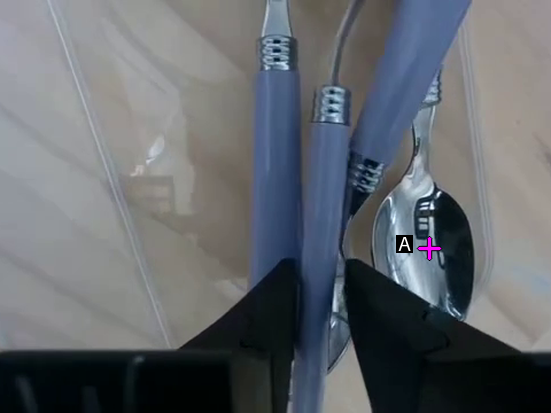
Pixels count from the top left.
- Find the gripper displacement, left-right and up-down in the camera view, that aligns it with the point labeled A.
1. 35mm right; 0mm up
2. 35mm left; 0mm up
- 1
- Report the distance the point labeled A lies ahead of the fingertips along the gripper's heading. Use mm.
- 15mm
